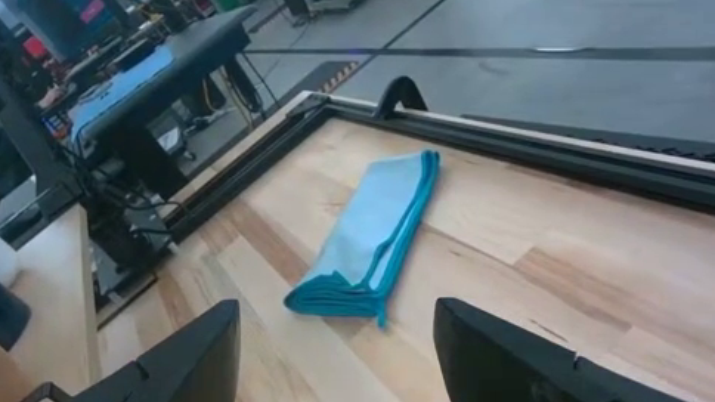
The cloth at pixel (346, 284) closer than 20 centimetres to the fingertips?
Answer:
No
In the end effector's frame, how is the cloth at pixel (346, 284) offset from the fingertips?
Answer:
Right by 3.6 centimetres, down by 12.8 centimetres, forward by 27.2 centimetres
